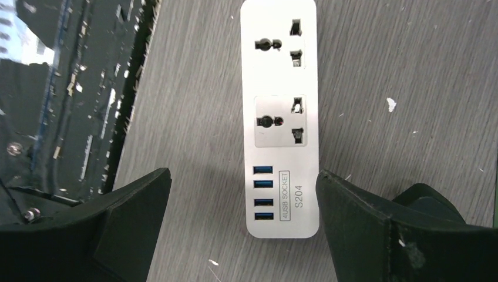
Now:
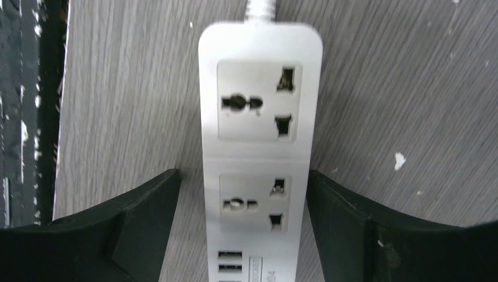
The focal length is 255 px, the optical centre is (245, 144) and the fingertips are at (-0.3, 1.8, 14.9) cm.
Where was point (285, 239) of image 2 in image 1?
[307, 151]
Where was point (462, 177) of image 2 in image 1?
[447, 116]
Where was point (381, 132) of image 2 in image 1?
[371, 81]
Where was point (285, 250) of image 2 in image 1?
[308, 162]
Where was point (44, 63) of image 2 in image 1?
[135, 48]
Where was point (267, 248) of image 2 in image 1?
[293, 161]
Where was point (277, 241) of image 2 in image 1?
[300, 153]
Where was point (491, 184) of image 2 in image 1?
[474, 120]
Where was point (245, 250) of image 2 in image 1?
[275, 164]
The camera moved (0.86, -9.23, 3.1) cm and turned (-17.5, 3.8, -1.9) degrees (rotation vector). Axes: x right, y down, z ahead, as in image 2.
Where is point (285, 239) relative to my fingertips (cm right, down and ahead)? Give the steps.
Match in image 1: (307, 151)
Lens distortion: small
Without the rotation = (307, 151) rotated by (17.5, -3.8, 1.9) degrees = (292, 74)
Parallax in y = 74 − 239 = -165 px
Pixels from centre = 74 − 144 = -70 px
Depth = (focal length × move down − pixels from centre × move ahead) / parallax = (255 × (-9.23) − (-70) × 3.1) / (-165) = (-2353.65 − (-217)) / (-165) = -2136.65 / (-165) = 12.9 cm
Right of the camera = (x − centre x) × depth / focal length = (285 − 245) × 12.9 / 255 = 2.0 cm
Down from the camera = (y − centre y) × depth / focal length = (239 − 144) × 12.9 / 255 = 4.8 cm
From the fingertips = (right, down, depth) − fingertips = (2.0, 4.8, 12.9) − (-0.3, 1.8, 14.9) = (2.3, 3.0, -2.0) cm
Between the fingers? maybe
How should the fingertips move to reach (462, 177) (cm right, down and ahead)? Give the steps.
Match in image 1: (447, 116)
Lens distortion: small
Without the rotation = (447, 116) rotated by (17.5, -3.8, 1.9) degrees = (437, 42)
Parallax in y = 42 − 177 = -135 px
Pixels from centre = 42 − 144 = -102 px
Depth = (focal length × move down − pixels from centre × move ahead) / parallax = (255 × (-9.23) − (-102) × 3.1) / (-135) = (-2353.65 − (-316.2)) / (-135) = -2037.45 / (-135) = 15.1 cm
Right of the camera = (x − centre x) × depth / focal length = (462 − 245) × 15.1 / 255 = 12.8 cm
Down from the camera = (y − centre y) × depth / focal length = (177 − 144) × 15.1 / 255 = 2.0 cm
From the fingertips = (right, down, depth) − fingertips = (12.8, 2.0, 15.1) − (-0.3, 1.8, 14.9) = (13.1, 0.2, 0.2) cm
Between the fingers? no
